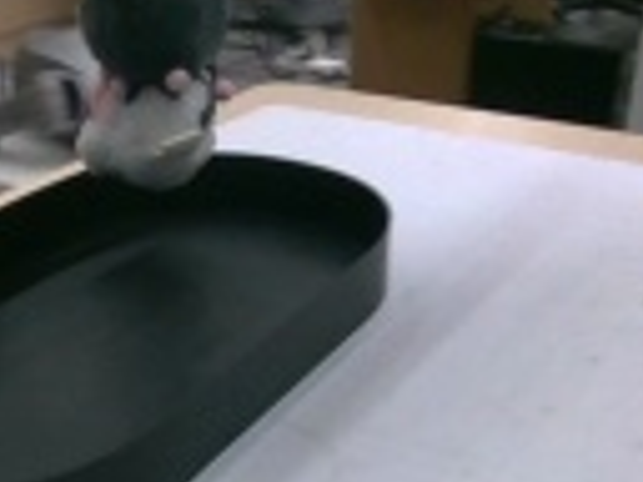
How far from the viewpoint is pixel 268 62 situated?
3.279 m

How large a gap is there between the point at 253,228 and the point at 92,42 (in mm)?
118

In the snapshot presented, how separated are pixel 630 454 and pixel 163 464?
0.149 metres

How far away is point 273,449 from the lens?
0.350 metres

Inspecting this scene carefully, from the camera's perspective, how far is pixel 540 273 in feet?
1.584

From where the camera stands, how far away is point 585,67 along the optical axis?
7.455 feet

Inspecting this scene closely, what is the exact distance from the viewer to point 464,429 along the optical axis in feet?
1.199

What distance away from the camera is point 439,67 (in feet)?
7.959

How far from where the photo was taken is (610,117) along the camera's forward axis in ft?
7.453

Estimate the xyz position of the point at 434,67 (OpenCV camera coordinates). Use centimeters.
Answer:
(22.8, -36.1, 242.9)

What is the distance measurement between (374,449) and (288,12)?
3.336 meters

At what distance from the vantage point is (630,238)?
0.520m

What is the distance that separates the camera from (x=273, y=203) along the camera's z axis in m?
0.518

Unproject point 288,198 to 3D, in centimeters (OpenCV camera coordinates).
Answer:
(-1.7, -1.9, 51.4)

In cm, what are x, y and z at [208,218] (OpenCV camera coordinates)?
(-5.5, -1.0, 52.4)

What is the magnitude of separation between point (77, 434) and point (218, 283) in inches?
4.91
